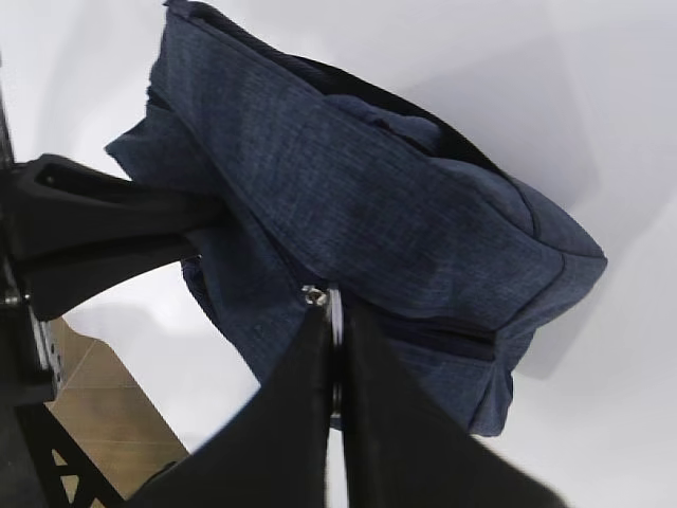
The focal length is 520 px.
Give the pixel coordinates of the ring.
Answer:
(335, 319)

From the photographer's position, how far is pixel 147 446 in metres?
1.425

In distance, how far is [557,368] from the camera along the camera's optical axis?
32.3 centimetres

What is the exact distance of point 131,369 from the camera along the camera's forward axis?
1.513 feet

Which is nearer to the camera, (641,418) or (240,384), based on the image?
(641,418)

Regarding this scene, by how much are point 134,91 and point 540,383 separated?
435mm

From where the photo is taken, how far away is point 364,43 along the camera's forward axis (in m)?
0.409

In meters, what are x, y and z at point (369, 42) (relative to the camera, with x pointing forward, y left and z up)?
(0.408, -0.023, 0.150)

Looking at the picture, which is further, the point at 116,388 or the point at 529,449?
the point at 116,388

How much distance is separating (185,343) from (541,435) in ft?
0.929

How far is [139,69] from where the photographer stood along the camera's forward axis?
505mm

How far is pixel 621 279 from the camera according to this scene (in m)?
0.315

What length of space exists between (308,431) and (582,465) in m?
0.303

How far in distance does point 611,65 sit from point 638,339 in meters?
0.171

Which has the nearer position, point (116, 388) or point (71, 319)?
point (71, 319)

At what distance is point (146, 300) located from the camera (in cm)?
46.5

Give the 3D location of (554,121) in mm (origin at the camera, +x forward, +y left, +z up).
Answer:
(342, -140, 74)

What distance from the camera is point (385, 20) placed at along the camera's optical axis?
0.404 metres
